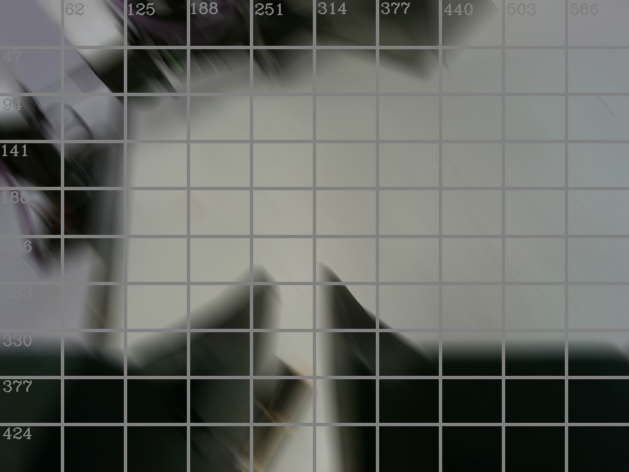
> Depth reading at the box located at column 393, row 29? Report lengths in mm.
423
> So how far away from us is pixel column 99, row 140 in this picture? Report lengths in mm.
617
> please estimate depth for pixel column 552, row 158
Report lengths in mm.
332
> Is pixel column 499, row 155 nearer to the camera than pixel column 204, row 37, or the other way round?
pixel column 499, row 155
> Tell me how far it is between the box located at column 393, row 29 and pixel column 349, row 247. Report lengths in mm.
253
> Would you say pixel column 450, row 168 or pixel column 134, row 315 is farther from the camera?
pixel column 134, row 315
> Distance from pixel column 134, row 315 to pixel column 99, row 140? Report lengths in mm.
349
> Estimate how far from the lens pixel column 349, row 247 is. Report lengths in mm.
364
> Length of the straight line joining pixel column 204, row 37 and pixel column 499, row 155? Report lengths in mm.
362
